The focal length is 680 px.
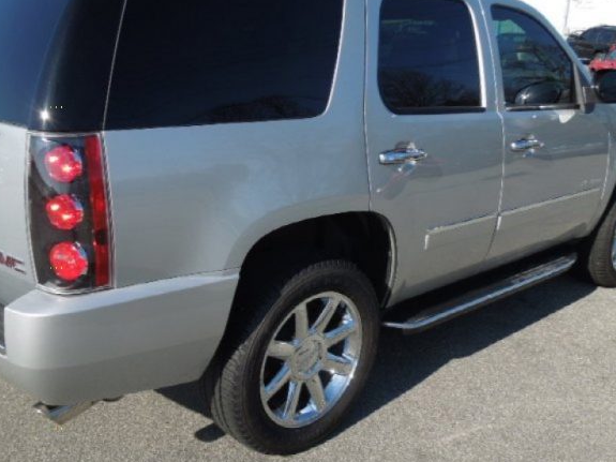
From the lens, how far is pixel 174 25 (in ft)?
7.38

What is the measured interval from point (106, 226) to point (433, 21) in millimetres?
1964

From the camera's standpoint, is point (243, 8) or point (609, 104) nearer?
point (243, 8)

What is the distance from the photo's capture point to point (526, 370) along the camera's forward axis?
3716mm

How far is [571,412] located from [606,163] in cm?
177

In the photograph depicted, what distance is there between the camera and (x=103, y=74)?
208 cm

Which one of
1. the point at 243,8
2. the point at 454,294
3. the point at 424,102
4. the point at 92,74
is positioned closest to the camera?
the point at 92,74

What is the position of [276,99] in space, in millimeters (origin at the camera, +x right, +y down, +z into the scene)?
(-115, -488, 2517)

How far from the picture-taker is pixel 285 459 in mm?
2863

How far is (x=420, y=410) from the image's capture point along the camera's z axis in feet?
10.8

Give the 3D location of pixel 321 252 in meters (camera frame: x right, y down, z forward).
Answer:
(0.06, 0.09, 2.85)

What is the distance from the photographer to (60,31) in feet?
6.80

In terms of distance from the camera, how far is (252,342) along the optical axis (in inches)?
100

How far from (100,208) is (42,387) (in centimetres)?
61

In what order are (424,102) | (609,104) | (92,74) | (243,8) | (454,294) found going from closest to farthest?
(92,74) → (243,8) → (424,102) → (454,294) → (609,104)

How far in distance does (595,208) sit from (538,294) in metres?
0.72

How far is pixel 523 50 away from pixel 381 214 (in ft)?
5.15

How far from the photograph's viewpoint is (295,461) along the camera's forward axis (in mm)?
2856

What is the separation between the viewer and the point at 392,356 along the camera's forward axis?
150 inches

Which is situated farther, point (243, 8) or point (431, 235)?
point (431, 235)

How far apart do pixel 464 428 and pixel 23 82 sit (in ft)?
7.70

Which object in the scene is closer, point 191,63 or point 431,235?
point 191,63

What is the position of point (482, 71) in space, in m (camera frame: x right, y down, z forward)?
(0.87, -0.80, 3.47)
